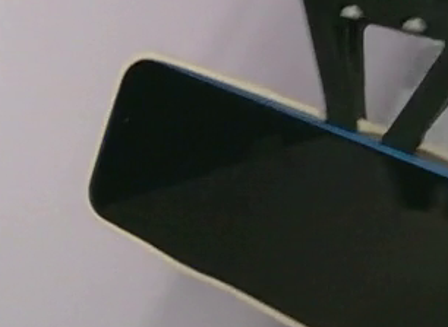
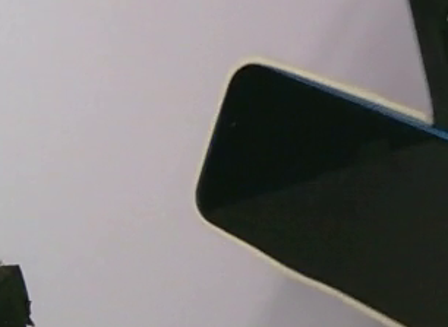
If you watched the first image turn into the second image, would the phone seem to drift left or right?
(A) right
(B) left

A

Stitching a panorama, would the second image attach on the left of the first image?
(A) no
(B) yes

B

